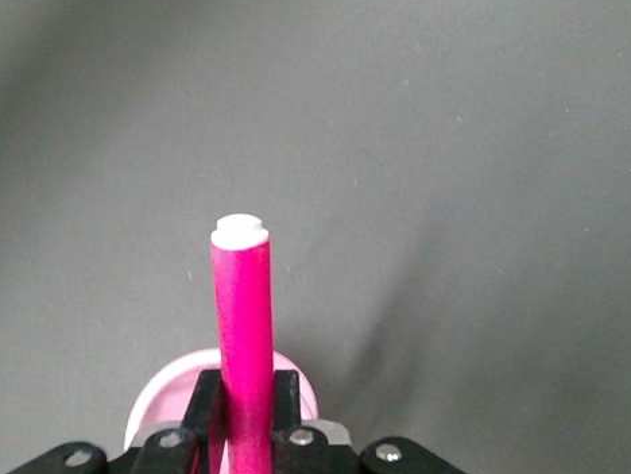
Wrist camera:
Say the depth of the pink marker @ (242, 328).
approx. 13.0 cm
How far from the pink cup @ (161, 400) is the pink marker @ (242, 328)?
approx. 13.7 cm
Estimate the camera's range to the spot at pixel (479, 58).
approx. 36.0 cm
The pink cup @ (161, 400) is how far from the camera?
approx. 24.4 cm
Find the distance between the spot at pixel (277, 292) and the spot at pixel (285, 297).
approx. 0.6 cm
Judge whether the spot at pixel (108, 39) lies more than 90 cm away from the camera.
no
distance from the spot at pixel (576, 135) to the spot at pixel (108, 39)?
approx. 33.5 cm
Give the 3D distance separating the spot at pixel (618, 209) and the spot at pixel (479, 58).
approx. 13.2 cm
